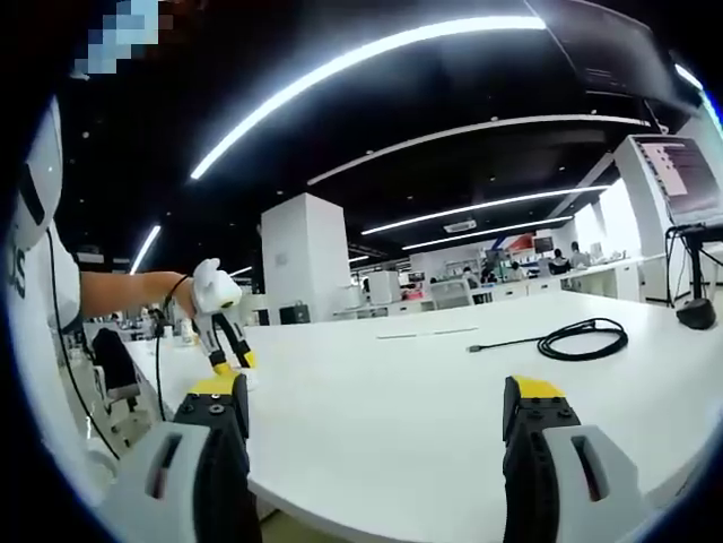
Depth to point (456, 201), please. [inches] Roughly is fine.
186 in
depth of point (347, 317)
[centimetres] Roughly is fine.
328 cm
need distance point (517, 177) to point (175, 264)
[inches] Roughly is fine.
325 in
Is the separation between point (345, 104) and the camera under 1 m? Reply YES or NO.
NO
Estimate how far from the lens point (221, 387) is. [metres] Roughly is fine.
0.08 m
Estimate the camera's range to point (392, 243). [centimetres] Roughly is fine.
574 cm
